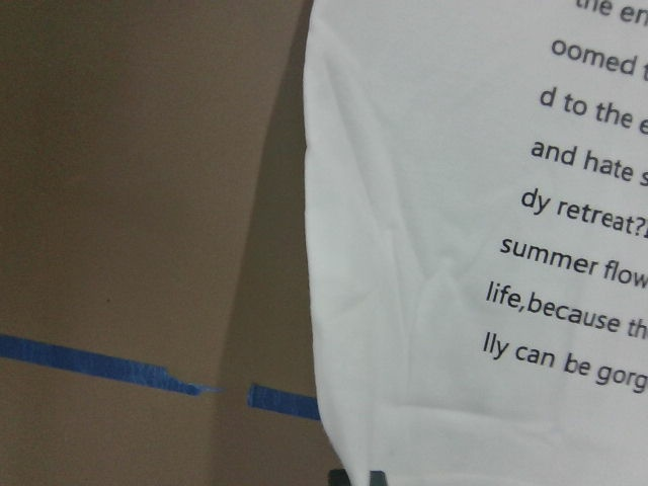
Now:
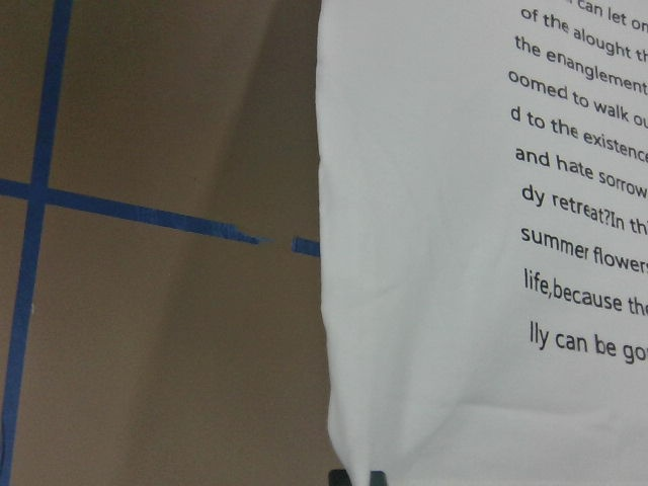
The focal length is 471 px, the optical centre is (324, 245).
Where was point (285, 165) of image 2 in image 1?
[237, 282]
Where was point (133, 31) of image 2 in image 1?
[29, 100]
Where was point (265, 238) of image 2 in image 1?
[208, 385]
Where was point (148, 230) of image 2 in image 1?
[38, 374]
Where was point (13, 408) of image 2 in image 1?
out of view
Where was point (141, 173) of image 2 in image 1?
[33, 293]
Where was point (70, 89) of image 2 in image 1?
out of view
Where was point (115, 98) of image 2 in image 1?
out of view
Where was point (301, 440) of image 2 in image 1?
out of view
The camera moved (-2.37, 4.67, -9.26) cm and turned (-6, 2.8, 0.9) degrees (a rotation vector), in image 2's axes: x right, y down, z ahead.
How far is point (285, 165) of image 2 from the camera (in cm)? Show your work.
Match in image 1: (237, 282)
Lens distortion: small
Without the rotation = (237, 282) rotated by (6, -2.8, -0.9) degrees = (213, 234)
Disparity in x = 213 - 285 = -72 px
Pixels from centre = 213 - 324 = -111 px
Depth = (focal length × move right - pixels from centre × move ahead) / disparity = (471 × (-2.37) - (-111) × (-9.26)) / (-72) = (-1116.27 - 1027.86) / (-72) = -2144.13 / (-72) = 29.8 cm
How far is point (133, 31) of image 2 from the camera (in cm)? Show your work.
Match in image 1: (29, 100)
Lens distortion: small
Without the rotation = (29, 100) rotated by (6, -2.8, -0.9) degrees = (-20, 43)
Disparity in x = -20 - 133 = -153 px
Pixels from centre = -20 - 324 = -344 px
Depth = (focal length × move right - pixels from centre × move ahead) / disparity = (471 × (-2.37) - (-344) × (-9.26)) / (-153) = (-1116.27 - 3185.44) / (-153) = -4301.71 / (-153) = 28.1 cm
